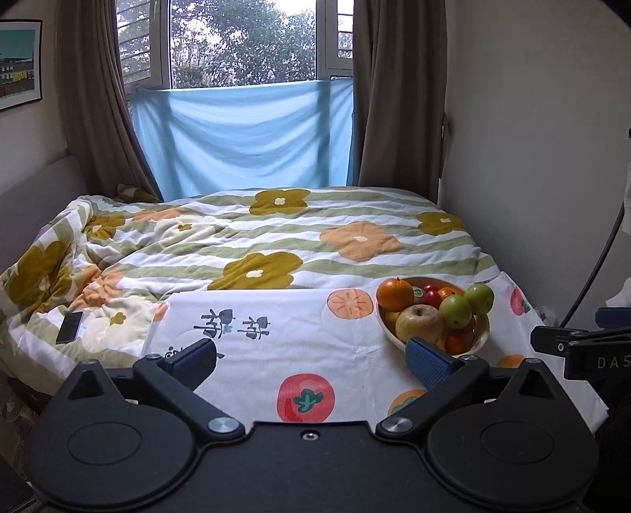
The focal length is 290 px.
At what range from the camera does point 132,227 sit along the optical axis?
1101 millimetres

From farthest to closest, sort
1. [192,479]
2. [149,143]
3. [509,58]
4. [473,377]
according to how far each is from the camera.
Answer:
[149,143]
[509,58]
[473,377]
[192,479]

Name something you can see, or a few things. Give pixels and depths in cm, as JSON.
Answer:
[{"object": "cloth", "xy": [276, 336], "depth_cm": 45.4}, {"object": "bowl", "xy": [479, 339], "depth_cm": 40.0}, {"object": "black phone", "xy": [70, 326], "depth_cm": 66.5}, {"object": "flowered duvet", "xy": [276, 233], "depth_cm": 109.6}]

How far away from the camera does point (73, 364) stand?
569 mm

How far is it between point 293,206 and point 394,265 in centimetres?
56.2

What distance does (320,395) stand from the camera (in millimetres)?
365

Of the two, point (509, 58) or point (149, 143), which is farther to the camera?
point (149, 143)

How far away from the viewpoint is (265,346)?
1.430ft

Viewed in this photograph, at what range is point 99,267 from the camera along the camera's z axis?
0.926 meters

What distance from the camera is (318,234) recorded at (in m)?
1.083

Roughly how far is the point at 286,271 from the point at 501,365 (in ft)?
2.129

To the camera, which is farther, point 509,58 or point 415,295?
point 509,58

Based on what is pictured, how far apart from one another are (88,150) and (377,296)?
5.923ft

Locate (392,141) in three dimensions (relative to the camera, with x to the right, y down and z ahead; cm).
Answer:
(45.1, -71.8, 144.6)

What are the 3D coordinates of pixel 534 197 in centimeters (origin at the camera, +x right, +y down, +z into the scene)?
(82.5, -28.1, 81.9)

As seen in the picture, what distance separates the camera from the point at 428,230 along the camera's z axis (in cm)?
110.8

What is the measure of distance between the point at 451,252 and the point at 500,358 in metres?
0.629

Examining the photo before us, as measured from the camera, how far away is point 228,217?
1229 millimetres
